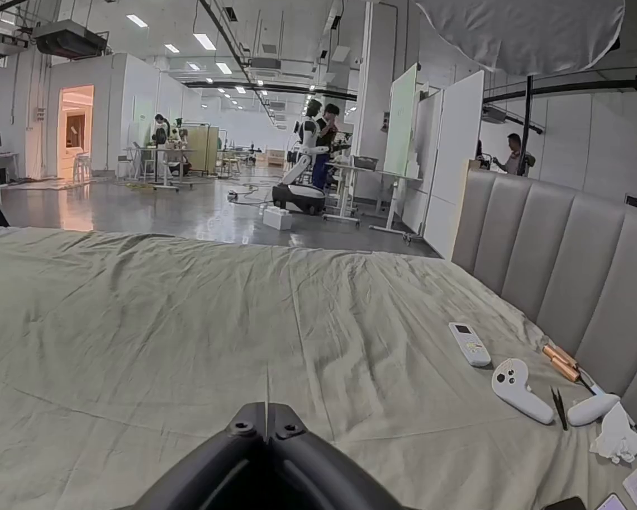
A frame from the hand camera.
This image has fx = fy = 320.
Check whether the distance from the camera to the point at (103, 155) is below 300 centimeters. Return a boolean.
False
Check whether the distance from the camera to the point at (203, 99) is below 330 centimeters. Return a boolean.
False
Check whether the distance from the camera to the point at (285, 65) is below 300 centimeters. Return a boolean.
False
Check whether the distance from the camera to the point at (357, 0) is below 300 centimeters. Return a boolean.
False
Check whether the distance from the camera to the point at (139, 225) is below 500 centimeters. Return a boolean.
True
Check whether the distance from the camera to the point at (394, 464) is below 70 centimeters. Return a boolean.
True
